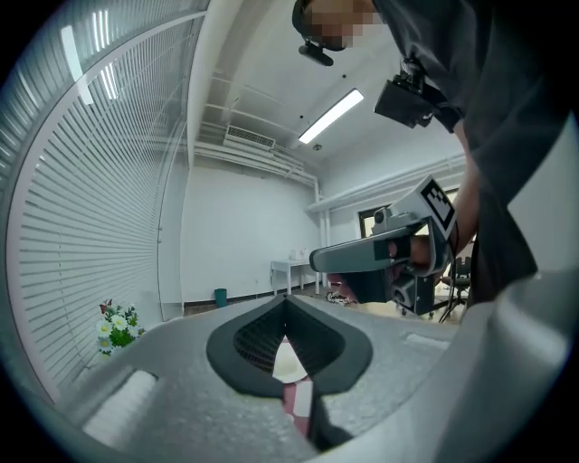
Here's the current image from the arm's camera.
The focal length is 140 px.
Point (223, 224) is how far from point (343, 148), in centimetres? approximately 336.3 centimetres
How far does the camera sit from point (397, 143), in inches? approximately 80.1 inches
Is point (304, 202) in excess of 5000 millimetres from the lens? no
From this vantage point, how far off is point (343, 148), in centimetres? approximately 300.1 centimetres
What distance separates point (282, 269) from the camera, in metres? approximately 2.544 metres
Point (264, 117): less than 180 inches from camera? yes
